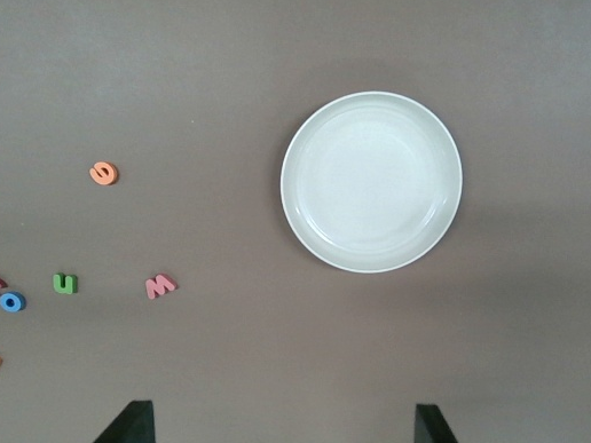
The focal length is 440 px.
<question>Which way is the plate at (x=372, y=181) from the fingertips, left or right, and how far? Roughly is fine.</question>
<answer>3 inches right.</answer>
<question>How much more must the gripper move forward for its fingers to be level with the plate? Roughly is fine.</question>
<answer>About 14 inches.</answer>
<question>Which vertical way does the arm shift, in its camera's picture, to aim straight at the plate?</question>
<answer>Up.</answer>
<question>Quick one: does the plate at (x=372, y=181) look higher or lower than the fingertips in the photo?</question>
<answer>Higher.</answer>
